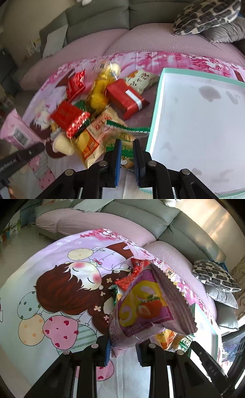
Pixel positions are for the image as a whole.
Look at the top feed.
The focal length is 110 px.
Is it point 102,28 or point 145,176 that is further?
point 102,28

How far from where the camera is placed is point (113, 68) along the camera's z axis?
272 millimetres

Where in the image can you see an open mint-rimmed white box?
(159, 103)

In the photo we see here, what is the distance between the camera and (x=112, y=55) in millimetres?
404

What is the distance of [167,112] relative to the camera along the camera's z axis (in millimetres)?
185

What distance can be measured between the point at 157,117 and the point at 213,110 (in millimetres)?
115

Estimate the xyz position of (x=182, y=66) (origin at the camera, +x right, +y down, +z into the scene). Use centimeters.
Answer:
(15.9, -9.5, 25.8)

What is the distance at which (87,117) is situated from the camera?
202 mm

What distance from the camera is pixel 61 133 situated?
7.30 inches

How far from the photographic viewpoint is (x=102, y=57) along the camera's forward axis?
0.421m

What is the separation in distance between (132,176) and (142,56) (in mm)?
332

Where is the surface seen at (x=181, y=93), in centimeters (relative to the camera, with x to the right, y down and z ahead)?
(11.8, -1.4, 20.0)

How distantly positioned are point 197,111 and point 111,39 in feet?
2.208

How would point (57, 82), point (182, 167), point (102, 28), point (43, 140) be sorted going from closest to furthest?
1. point (182, 167)
2. point (43, 140)
3. point (57, 82)
4. point (102, 28)

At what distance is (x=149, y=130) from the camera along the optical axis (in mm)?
146

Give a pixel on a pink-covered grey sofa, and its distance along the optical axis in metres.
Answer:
(141, 39), 0.436 metres

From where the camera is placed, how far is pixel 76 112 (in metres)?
0.202

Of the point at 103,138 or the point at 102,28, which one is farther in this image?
the point at 102,28

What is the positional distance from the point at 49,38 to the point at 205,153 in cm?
163.1
